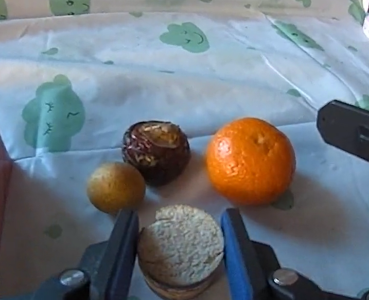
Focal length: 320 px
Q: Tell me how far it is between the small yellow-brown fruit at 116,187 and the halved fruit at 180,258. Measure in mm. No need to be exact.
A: 47 millimetres
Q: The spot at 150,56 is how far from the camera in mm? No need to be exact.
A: 249 millimetres
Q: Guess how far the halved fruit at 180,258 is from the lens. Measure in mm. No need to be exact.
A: 108 millimetres
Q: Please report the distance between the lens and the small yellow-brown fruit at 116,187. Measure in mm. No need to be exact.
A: 137 millimetres
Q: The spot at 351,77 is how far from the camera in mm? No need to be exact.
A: 259 millimetres
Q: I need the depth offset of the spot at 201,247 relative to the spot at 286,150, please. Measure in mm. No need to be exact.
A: -37 millimetres
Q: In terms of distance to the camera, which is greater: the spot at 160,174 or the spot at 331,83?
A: the spot at 331,83
